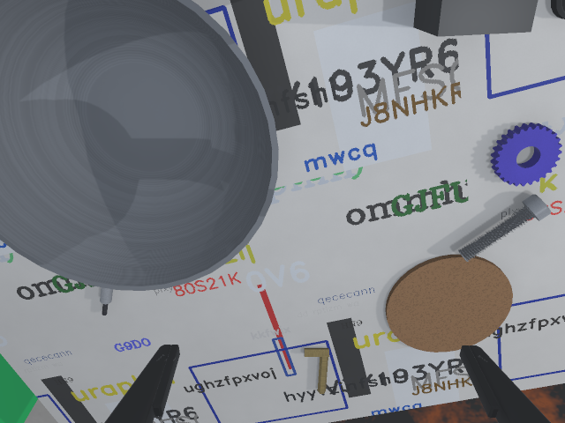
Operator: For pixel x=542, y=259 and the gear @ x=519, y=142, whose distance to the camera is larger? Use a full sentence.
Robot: Ranking pixel x=542, y=259 and the gear @ x=519, y=142 by depth, the farther comes out as pixel x=542, y=259.
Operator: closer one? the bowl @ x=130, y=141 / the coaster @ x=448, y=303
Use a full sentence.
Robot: Of the bowl @ x=130, y=141 and the coaster @ x=448, y=303, nearest the camera position is the bowl.
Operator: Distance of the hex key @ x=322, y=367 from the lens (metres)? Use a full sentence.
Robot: The camera sees the hex key @ x=322, y=367 at a depth of 0.336 metres.
